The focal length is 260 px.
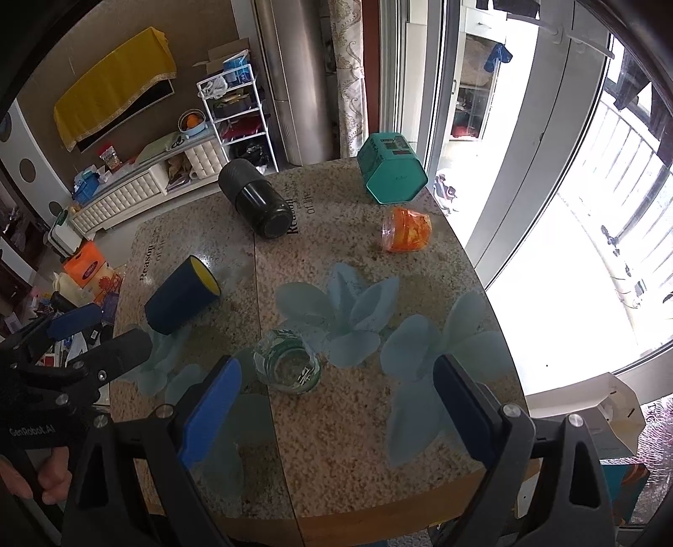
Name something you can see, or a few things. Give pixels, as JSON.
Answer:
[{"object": "clear glass cup", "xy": [290, 365]}]

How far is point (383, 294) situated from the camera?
1.133 ft

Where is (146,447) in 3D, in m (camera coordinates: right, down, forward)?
(-0.055, 0.046, 0.047)

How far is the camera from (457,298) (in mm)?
333

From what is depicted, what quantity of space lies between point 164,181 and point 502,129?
8.018 feet

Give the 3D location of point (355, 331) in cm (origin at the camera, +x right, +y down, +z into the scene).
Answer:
(2.1, 5.8, 32.3)

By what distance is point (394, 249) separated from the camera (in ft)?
1.14

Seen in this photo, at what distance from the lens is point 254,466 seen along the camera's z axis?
0.809 ft

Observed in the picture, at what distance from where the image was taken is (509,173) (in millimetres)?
525

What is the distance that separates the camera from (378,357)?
305mm

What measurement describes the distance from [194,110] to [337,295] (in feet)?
5.94

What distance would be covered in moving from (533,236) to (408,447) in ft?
2.00

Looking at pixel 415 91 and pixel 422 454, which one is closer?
pixel 422 454

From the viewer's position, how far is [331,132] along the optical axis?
4.853 feet

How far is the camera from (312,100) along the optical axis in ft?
3.99

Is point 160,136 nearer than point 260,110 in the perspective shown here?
No

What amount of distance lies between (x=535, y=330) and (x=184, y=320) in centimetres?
85.4

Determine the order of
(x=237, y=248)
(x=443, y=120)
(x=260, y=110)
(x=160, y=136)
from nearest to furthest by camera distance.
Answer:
(x=237, y=248) → (x=443, y=120) → (x=260, y=110) → (x=160, y=136)
